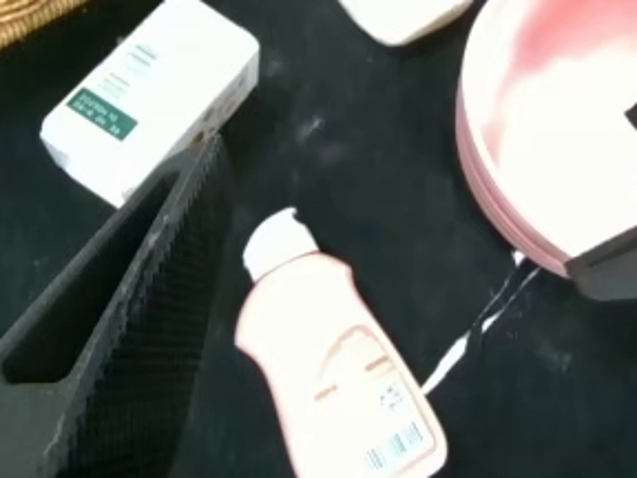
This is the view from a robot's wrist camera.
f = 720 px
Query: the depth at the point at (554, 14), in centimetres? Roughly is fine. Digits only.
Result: 30
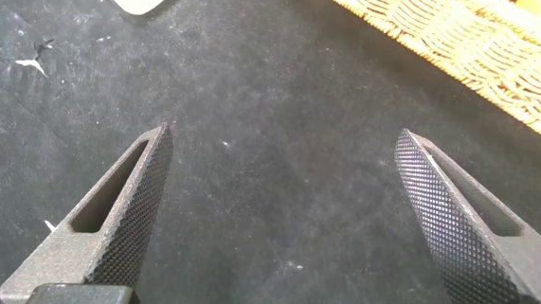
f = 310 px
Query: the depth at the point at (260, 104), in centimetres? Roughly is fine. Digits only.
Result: 23
